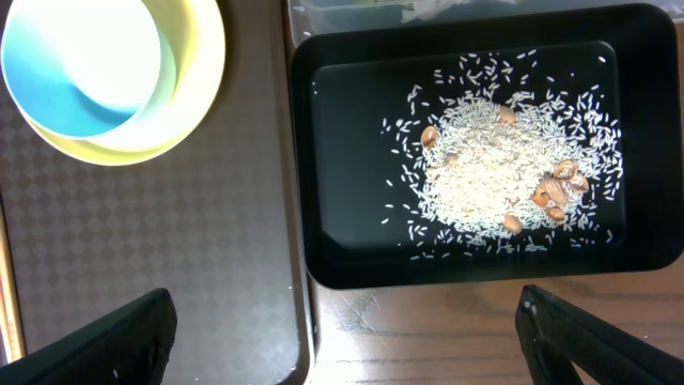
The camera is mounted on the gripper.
Right now, the black tray at <357, 68> is 9.3 inches from the gripper tips.
Aiming the end effector at the light blue bowl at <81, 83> requires, in the camera image, a move up.
To line up with the light blue bowl, the gripper must shift left.
From the lens, the light blue bowl is about 11.7 inches away.
